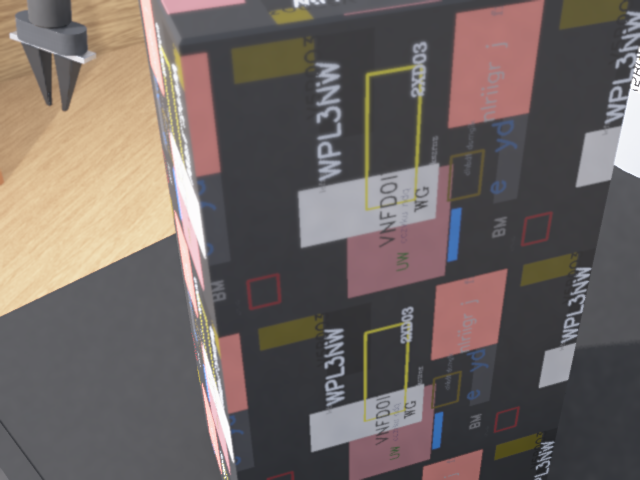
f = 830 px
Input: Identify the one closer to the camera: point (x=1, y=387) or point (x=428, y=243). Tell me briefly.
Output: That's point (x=428, y=243).
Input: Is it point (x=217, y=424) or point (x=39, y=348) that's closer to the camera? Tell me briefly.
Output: Point (x=217, y=424) is closer.
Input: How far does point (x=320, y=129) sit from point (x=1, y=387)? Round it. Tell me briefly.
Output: My estimate is 0.19 meters.
